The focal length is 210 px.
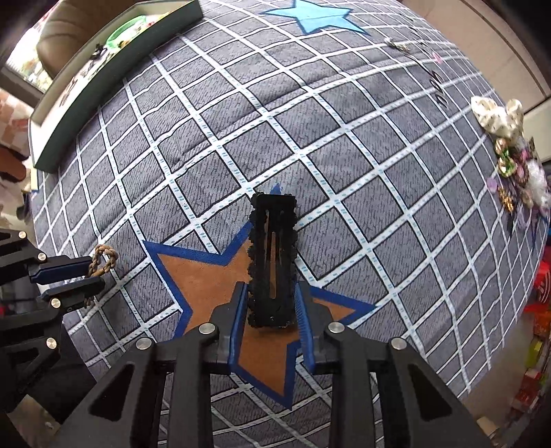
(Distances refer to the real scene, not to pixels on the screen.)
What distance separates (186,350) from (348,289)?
10.0cm

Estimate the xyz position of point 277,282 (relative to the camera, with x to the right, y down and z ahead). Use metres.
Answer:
(0.004, 0.028, 0.122)

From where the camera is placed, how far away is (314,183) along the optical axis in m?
0.128

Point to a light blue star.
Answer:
(320, 17)

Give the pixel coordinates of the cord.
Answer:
(103, 263)

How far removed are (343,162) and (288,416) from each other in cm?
19.1

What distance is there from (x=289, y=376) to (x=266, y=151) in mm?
152

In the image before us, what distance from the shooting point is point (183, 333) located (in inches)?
4.92

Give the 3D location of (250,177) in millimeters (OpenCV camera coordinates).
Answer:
(-13, -36, 130)

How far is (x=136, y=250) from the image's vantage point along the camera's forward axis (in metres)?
0.130

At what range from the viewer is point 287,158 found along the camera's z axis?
130 millimetres

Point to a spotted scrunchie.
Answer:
[499, 116]

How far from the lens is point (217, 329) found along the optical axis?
7.8cm

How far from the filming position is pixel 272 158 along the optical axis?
13.0cm

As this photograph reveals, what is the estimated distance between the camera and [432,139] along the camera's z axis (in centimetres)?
12.7

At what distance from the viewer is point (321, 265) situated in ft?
0.411

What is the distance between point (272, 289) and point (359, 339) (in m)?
0.063

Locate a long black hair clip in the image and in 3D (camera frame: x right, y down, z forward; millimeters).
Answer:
(271, 255), at (1, 12, 123)
